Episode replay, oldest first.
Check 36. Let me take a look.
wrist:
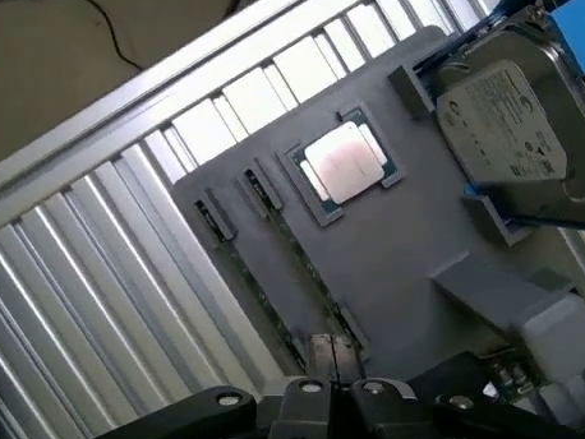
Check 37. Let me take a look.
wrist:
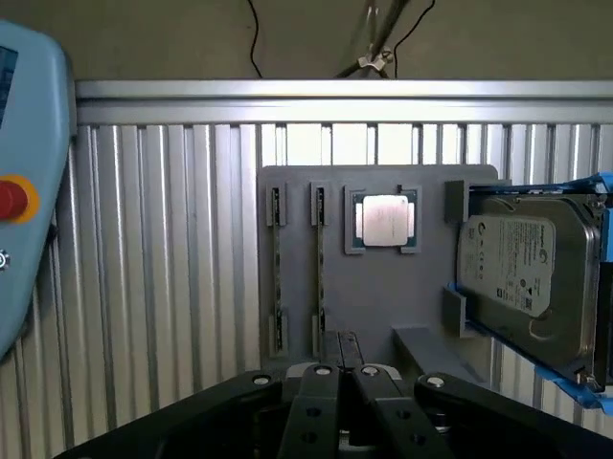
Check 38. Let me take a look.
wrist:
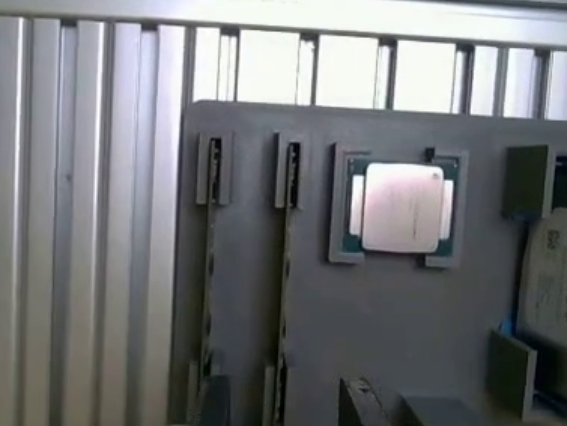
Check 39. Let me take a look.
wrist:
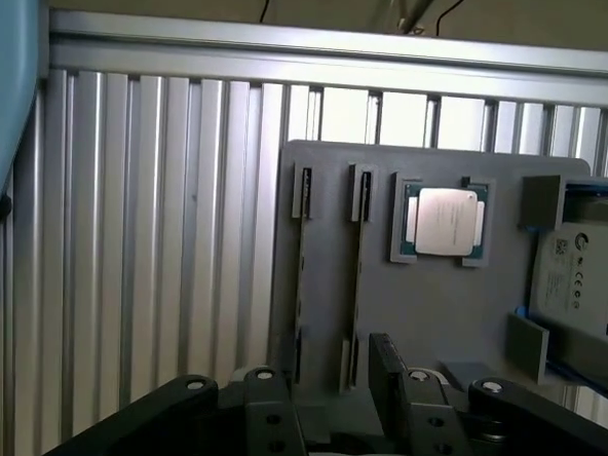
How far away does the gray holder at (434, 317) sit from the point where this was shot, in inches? 10.8 inches, roughly.
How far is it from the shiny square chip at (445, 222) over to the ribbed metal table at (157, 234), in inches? About 7.5 inches.
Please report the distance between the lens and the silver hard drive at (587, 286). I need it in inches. Roughly 8.7 inches.
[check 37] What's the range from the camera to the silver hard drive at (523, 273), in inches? It's 9.2 inches away.
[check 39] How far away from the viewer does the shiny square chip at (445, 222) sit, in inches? Its depth is about 10.1 inches.
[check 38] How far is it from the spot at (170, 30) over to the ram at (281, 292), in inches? About 5.5 inches.
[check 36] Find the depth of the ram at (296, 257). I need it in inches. Depth: 13.2 inches.
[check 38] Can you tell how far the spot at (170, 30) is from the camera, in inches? Close to 11.5 inches.
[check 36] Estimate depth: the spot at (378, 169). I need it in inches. 12.4 inches from the camera.
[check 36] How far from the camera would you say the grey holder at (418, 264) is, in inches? Approximately 13.2 inches.
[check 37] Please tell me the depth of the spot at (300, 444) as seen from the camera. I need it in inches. 2.9 inches or so.
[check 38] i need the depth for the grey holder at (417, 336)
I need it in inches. Somewhere near 12.0 inches.
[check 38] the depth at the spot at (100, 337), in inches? Depth: 11.8 inches.
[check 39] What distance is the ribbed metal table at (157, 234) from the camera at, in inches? 10.8 inches or so.
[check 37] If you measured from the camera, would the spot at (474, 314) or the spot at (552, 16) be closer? The spot at (474, 314).
